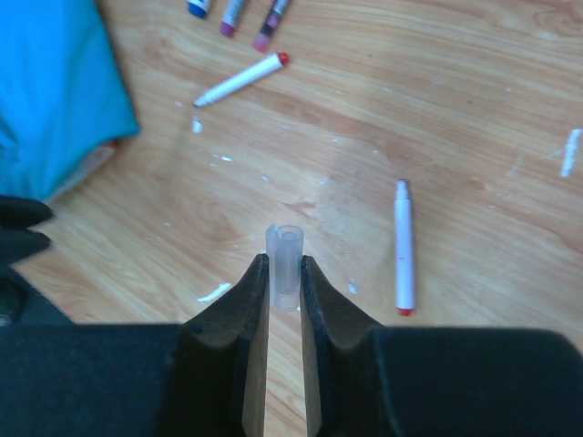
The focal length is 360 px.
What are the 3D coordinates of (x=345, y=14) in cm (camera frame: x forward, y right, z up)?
(24.2, 3.9, 13.9)

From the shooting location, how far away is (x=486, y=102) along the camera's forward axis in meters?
0.206

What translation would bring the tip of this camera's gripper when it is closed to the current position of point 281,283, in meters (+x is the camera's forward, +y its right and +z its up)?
(0.000, 0.003, -0.009)

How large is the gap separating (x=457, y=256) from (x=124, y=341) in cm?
21.3

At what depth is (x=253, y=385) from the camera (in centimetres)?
7.4

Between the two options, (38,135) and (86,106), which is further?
(38,135)

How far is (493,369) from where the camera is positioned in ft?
0.103

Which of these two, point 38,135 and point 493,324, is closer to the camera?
point 493,324

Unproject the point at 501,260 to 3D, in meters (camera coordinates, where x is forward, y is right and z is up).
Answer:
(0.202, 0.122, -0.025)

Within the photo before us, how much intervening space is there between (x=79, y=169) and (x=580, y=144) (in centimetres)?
38.1

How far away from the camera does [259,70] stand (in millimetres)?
260

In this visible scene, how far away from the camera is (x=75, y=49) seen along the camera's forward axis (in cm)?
31.1

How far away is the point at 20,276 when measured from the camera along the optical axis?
38.4 centimetres

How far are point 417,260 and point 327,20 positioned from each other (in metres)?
0.175

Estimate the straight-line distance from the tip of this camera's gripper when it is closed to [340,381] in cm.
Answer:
10.0

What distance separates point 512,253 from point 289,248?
0.140m

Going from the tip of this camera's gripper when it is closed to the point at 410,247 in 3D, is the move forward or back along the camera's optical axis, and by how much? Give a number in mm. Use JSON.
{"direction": "forward", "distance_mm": 67}

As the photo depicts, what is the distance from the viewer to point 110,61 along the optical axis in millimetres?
316

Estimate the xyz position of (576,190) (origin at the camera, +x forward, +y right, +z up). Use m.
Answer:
(0.188, 0.154, 0.014)

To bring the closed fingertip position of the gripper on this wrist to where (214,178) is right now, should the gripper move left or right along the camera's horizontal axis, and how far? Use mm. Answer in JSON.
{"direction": "left", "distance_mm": 53}

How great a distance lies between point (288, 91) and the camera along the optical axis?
25.8 centimetres

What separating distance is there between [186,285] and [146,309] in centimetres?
5.1

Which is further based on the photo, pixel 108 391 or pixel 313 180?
pixel 313 180

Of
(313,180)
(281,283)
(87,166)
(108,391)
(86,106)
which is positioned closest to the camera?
(108,391)

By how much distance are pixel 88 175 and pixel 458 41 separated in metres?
0.332

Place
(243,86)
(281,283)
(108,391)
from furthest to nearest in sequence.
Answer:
(243,86), (281,283), (108,391)

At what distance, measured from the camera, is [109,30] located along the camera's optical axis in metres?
0.335
